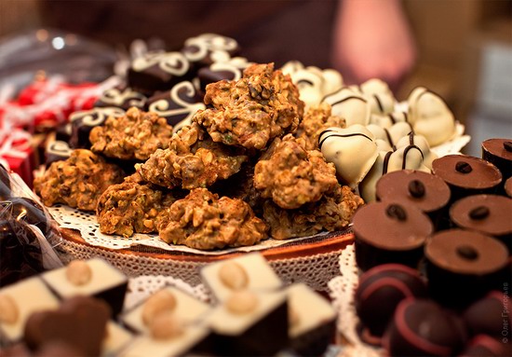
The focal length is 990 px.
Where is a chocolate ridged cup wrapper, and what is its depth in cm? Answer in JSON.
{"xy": [389, 234], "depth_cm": 40.8}
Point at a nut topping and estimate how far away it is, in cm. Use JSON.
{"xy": [233, 276], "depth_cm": 39.2}
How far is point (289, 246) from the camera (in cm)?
46.0
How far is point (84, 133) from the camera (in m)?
0.531
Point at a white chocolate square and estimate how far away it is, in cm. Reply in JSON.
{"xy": [181, 311], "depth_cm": 38.8}
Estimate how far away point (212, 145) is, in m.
0.473
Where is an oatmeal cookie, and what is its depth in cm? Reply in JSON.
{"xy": [251, 108], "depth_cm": 46.6}
